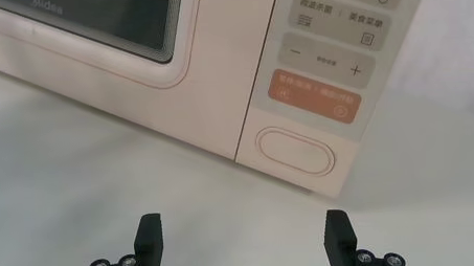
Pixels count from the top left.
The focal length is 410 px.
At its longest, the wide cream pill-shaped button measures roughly 57mm.
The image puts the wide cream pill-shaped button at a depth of 294mm.
